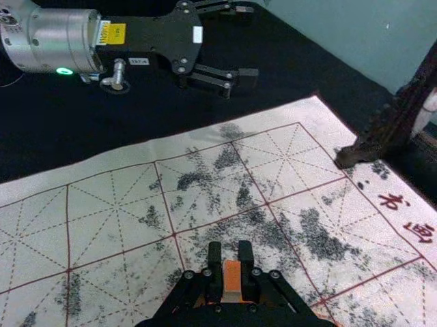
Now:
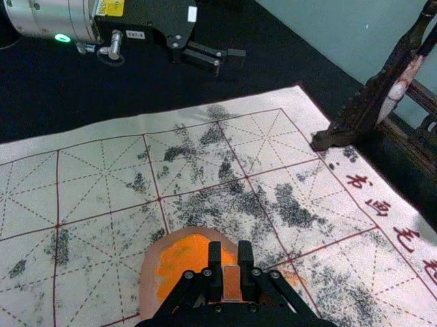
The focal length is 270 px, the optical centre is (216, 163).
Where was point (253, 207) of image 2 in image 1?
[277, 238]
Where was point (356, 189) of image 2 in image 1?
[391, 210]
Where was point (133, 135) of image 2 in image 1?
[144, 164]
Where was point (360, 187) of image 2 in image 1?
[395, 208]
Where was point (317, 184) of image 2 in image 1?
[346, 208]
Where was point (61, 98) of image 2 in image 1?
[70, 127]
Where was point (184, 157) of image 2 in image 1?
[198, 184]
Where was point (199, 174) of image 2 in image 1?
[216, 202]
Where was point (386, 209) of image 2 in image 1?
[430, 234]
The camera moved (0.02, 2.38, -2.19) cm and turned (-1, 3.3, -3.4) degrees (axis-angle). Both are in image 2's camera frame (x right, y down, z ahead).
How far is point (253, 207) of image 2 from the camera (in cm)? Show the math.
Match in image 1: (277, 238)
Lens distortion: small
With the camera's turn undone = (277, 238) rotated by (1, -3.3, 3.4) degrees = (256, 235)
Shift in y = 235 − 207 = 28 px
Pixels from centre = 235 − 163 = 72 px
Depth = (focal length × move down − pixels from centre × move ahead) / shift = (270 × 2.38 − 72 × (-2.19)) / 28 = (642.6 − (-157.68)) / 28 = 800.28 / 28 = 28.6 cm
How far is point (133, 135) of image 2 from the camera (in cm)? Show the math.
Match in image 1: (144, 164)
Lens distortion: small
With the camera's turn undone = (144, 164) rotated by (1, -3.3, 3.4) degrees = (127, 154)
Shift in y = 154 − 135 = 19 px
Pixels from centre = 154 − 163 = -9 px
Depth = (focal length × move down − pixels from centre × move ahead) / shift = (270 × 2.38 − (-9) × (-2.19)) / 19 = (642.6 − 19.71) / 19 = 622.89 / 19 = 32.8 cm
